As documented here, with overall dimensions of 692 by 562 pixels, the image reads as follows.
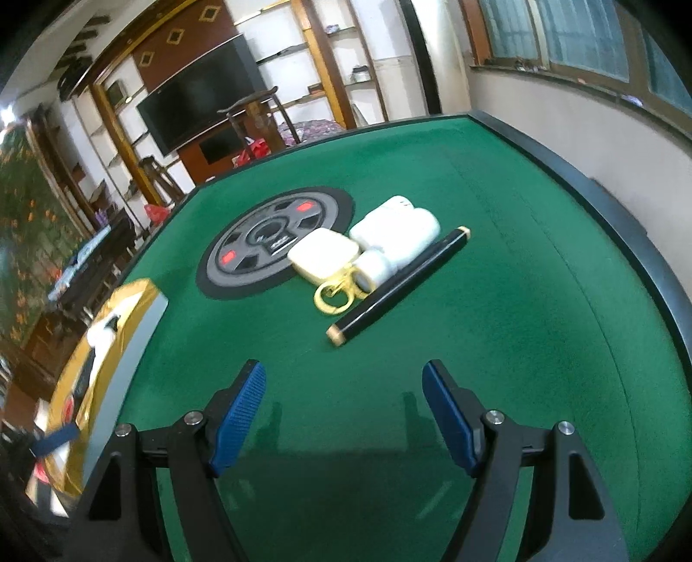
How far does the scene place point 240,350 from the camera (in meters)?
0.21

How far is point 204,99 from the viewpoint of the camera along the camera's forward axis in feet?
5.13

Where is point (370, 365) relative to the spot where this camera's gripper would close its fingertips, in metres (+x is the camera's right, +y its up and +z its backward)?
(0.016, -0.011, -0.040)

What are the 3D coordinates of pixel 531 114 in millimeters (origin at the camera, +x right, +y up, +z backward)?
(981, 927, -895)

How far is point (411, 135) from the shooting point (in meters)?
0.47

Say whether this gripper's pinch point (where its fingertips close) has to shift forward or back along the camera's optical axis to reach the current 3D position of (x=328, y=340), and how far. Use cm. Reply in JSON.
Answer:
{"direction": "forward", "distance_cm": 6.4}

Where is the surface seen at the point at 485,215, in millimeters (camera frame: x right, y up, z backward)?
(144, 77, -237)

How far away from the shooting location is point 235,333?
0.746ft

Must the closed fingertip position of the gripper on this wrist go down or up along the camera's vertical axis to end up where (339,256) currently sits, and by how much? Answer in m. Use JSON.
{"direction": "up", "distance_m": 0.067}

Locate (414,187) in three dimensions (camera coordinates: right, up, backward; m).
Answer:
(0.089, 0.130, -0.309)

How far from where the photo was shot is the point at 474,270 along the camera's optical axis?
0.642ft

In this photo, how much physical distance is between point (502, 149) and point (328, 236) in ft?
1.13

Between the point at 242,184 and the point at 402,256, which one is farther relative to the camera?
the point at 242,184

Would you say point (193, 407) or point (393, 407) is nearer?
point (393, 407)

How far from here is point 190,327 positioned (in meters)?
0.25

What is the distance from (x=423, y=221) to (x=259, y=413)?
192 mm

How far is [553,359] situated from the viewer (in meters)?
0.13

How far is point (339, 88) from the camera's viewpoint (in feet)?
5.28

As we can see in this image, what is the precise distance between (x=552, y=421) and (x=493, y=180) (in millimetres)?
285

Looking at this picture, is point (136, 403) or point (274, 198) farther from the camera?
point (274, 198)

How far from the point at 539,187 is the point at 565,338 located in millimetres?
216

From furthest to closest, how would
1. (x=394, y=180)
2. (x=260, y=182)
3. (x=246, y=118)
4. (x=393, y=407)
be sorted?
(x=246, y=118), (x=260, y=182), (x=394, y=180), (x=393, y=407)

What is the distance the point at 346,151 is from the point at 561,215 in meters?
0.41

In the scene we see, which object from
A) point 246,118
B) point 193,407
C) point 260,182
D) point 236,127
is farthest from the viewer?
point 246,118

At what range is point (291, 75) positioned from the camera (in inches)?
62.13

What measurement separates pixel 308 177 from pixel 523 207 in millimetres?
346

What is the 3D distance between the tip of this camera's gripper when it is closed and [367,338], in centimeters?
5.8
